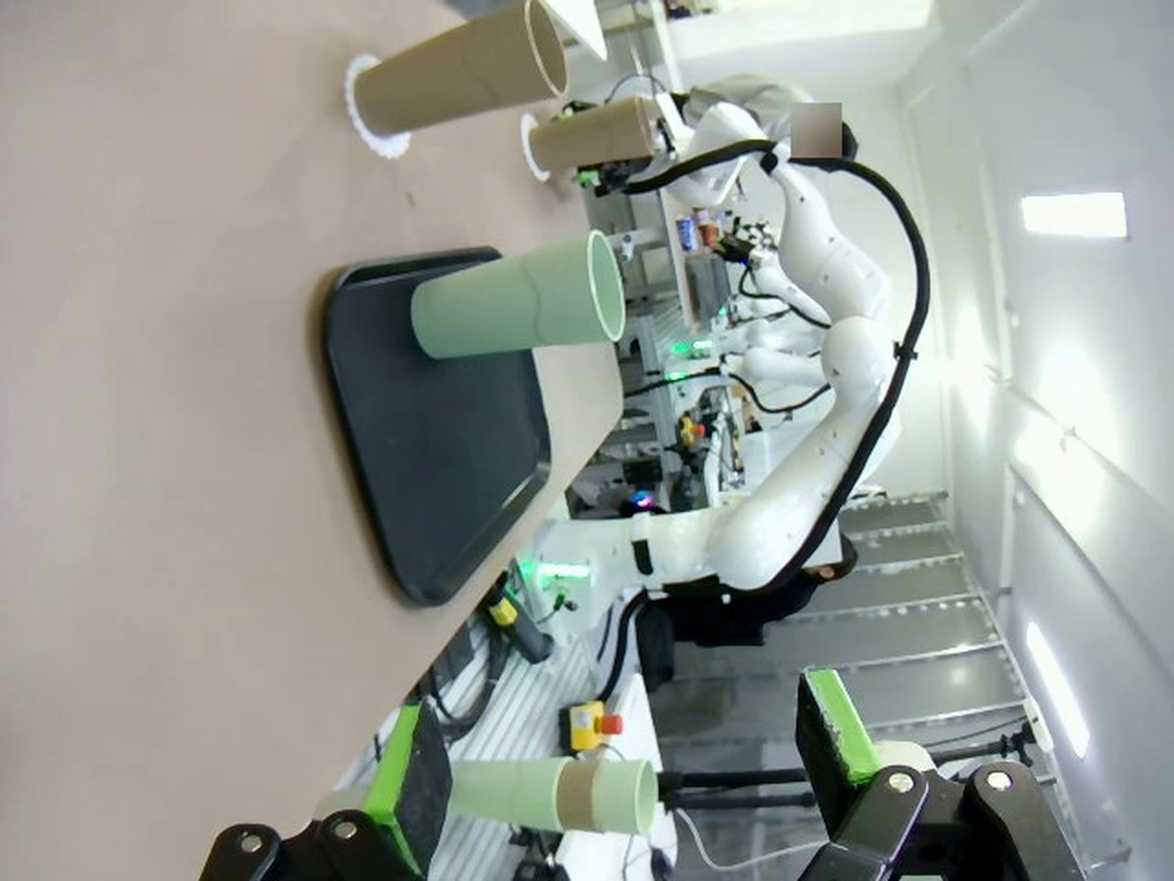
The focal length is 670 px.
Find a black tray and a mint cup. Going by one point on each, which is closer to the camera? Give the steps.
Black tray: pixel (443, 461), depth ~ 54.9 cm
Mint cup: pixel (523, 303), depth ~ 48.6 cm
Comparison: 48.6 < 54.9
Closer to the camera: mint cup
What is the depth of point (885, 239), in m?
4.446
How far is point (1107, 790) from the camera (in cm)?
223.9
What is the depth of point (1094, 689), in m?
2.492
